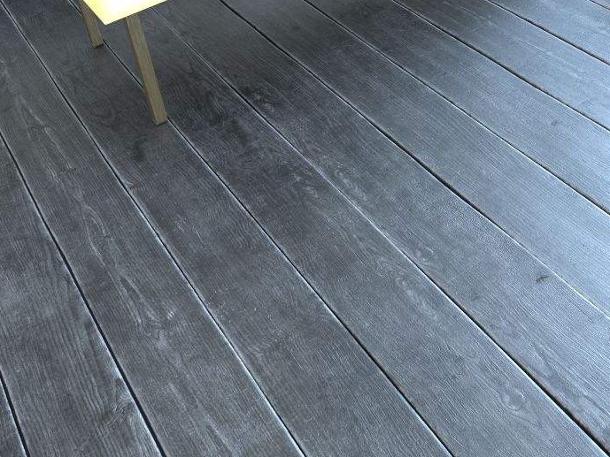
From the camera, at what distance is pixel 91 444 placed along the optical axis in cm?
124

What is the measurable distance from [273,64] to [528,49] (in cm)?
60

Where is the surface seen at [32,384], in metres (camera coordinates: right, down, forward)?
(-0.45, 0.25, 1.32)

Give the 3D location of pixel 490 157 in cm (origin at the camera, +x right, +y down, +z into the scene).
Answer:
(37, -14, 157)

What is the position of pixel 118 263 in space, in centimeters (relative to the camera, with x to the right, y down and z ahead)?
(-35, 7, 148)

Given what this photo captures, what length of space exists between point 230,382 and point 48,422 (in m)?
0.29

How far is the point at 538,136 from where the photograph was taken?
5.24 ft

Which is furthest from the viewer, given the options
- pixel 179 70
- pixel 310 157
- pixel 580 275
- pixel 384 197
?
pixel 179 70

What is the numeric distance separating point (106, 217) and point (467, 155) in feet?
2.42

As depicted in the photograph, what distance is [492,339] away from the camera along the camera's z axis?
1296 mm

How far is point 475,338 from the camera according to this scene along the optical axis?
1.29 m

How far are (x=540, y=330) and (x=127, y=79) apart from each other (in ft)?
3.74

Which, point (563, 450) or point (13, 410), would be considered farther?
point (13, 410)

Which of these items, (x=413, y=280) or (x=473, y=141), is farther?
(x=473, y=141)

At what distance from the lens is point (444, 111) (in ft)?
5.51

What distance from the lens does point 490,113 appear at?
166 centimetres

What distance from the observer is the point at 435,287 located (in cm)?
137

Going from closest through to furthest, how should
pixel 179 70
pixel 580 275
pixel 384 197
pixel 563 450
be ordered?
1. pixel 563 450
2. pixel 580 275
3. pixel 384 197
4. pixel 179 70

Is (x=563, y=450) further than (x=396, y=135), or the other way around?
(x=396, y=135)

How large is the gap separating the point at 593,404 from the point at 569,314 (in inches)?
6.1

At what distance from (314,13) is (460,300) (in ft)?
3.22

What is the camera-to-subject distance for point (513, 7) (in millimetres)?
1928

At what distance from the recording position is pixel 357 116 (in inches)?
67.0
